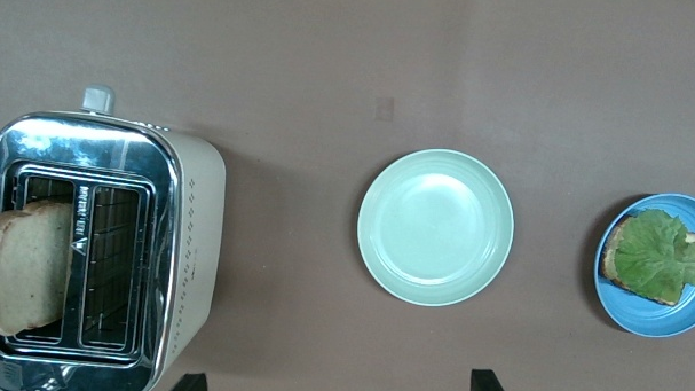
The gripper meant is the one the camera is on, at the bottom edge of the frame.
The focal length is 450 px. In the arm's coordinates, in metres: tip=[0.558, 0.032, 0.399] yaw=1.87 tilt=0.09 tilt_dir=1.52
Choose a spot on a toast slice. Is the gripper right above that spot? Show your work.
Toast slice: at (34, 232)
Spot straight below the gripper: (335, 225)
Gap right in the image ≈ -0.240 m
Gap up in the image ≈ 0.031 m
Image right, in the arm's axes = (cos(yaw), sin(yaw)) = (cos(1.87), sin(1.87)) = (-0.295, 0.956)
Image up, in the arm's axes = (-sin(yaw), cos(yaw)) = (-0.956, -0.295)
Move = gap right × image right + gap up × image up = -0.240 × (-0.295, 0.956) + 0.031 × (-0.956, -0.295) = (0.041, -0.239) m
Target = tip + move = (0.558, 0.032) + (0.041, -0.239) = (0.599, -0.207) m
Length of the move = √(0.041² + (-0.239)²) = 0.242 m
Lined up (within 0.02 m)? 0.242 ≥ 0.02, so no
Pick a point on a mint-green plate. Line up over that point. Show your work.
Mint-green plate: at (436, 217)
Spot straight below the gripper: (335, 225)
Gap right in the image ≈ 0.130 m
Gap up in the image ≈ 0.007 m
Image right, in the arm's axes = (cos(yaw), sin(yaw)) = (cos(1.87), sin(1.87)) = (-0.295, 0.956)
Image up, in the arm's axes = (-sin(yaw), cos(yaw)) = (-0.956, -0.295)
Move = gap right × image right + gap up × image up = 0.130 × (-0.295, 0.956) + 0.007 × (-0.956, -0.295) = (-0.045, 0.122) m
Target = tip + move = (0.558, 0.032) + (-0.045, 0.122) = (0.513, 0.154) m
Length of the move = √((-0.045)² + 0.122²) = 0.130 m
Already lined up (within 0.02 m)? 0.130 ≥ 0.02, so no
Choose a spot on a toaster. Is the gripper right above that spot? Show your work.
Toaster: at (141, 185)
Spot straight below the gripper: (335, 225)
Gap right in the image ≈ -0.160 m
Gap up in the image ≈ 0.065 m
Image right, in the arm's axes = (cos(yaw), sin(yaw)) = (cos(1.87), sin(1.87)) = (-0.295, 0.956)
Image up, in the arm's axes = (-sin(yaw), cos(yaw)) = (-0.956, -0.295)
Move = gap right × image right + gap up × image up = -0.160 × (-0.295, 0.956) + 0.065 × (-0.956, -0.295) = (-0.015, -0.172) m
Target = tip + move = (0.558, 0.032) + (-0.015, -0.172) = (0.543, -0.140) m
Length of the move = √((-0.015)² + (-0.172)²) = 0.173 m
Lined up (within 0.02 m)? 0.173 ≥ 0.02, so no
